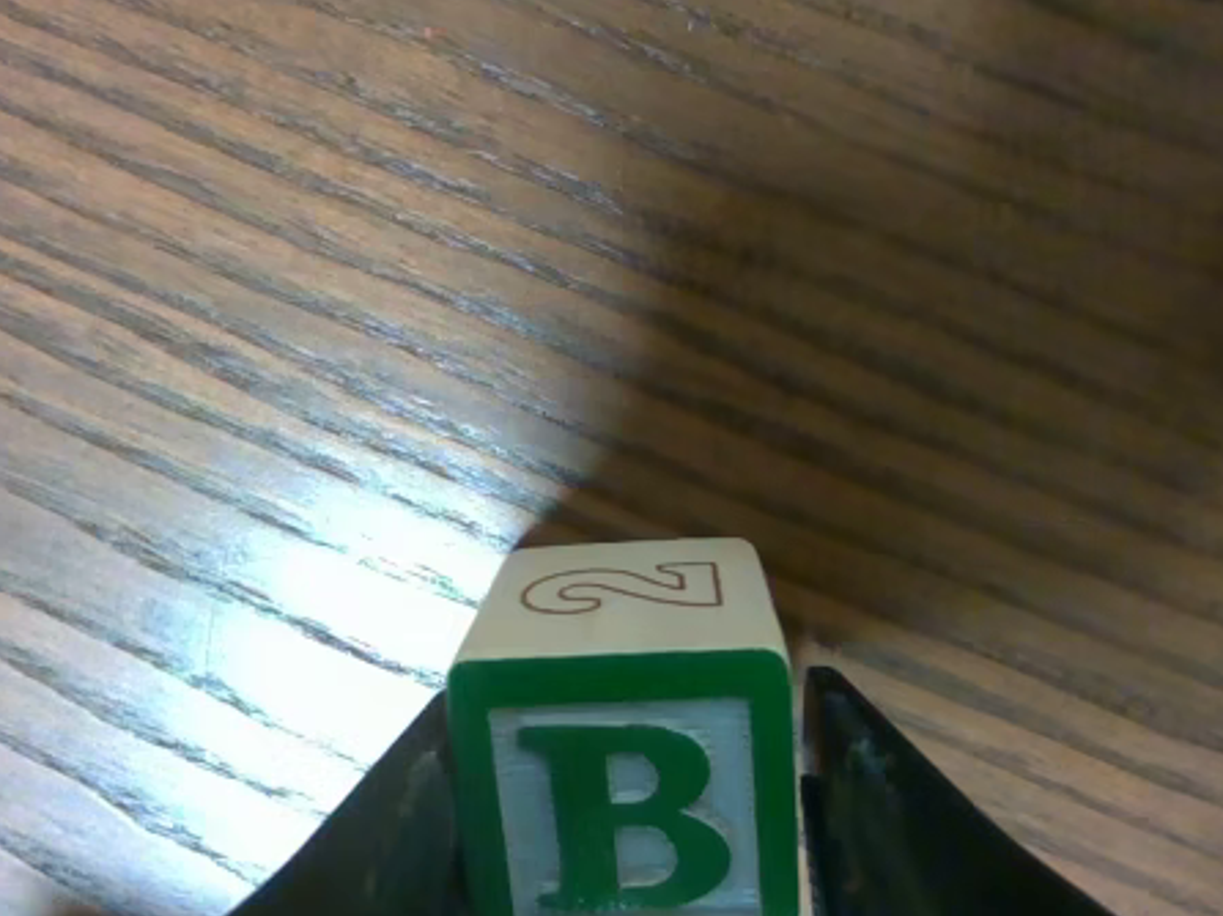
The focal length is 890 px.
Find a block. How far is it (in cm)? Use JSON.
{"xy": [618, 689], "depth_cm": 7.7}
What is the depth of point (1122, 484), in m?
0.10
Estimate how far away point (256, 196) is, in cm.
10.1
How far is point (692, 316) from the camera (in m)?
0.10
